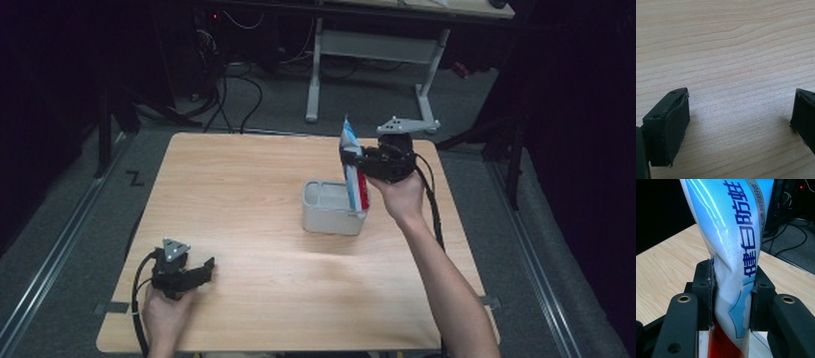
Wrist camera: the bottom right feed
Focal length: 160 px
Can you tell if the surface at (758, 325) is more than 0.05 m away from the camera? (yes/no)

Yes

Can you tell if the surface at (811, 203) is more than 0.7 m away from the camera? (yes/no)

Yes

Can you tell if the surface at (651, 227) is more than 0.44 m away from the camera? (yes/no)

Yes

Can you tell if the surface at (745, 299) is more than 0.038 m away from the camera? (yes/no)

Yes

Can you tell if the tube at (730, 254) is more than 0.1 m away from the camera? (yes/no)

No

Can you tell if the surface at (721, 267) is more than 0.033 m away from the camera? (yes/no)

Yes

